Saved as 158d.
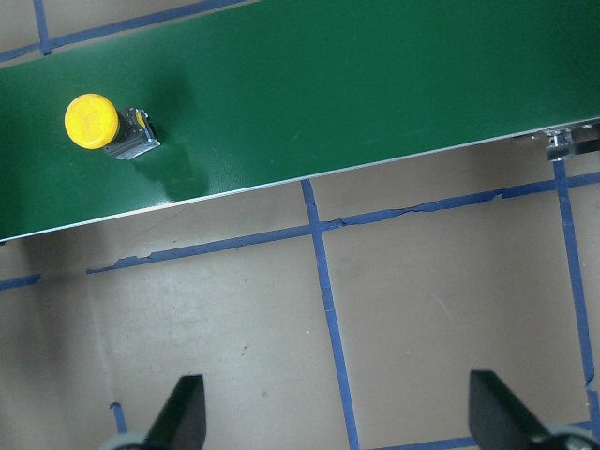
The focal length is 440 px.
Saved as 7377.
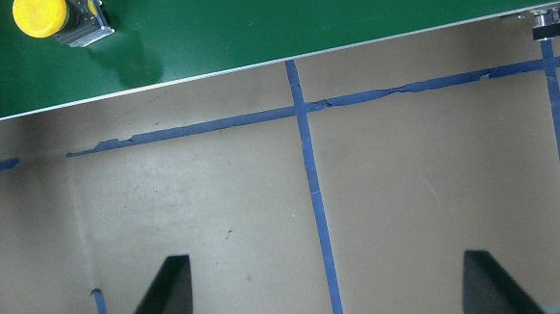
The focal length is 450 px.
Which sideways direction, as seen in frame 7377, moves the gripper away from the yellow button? right
